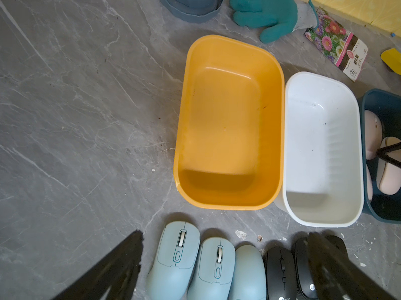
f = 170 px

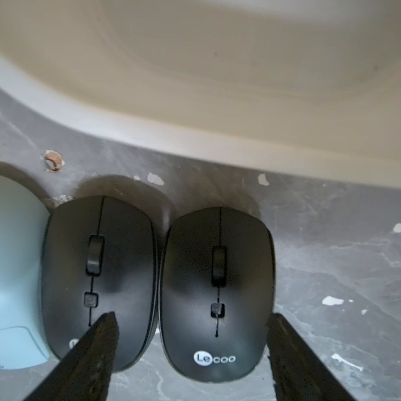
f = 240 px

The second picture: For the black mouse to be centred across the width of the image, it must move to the right.
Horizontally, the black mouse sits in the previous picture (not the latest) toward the right.
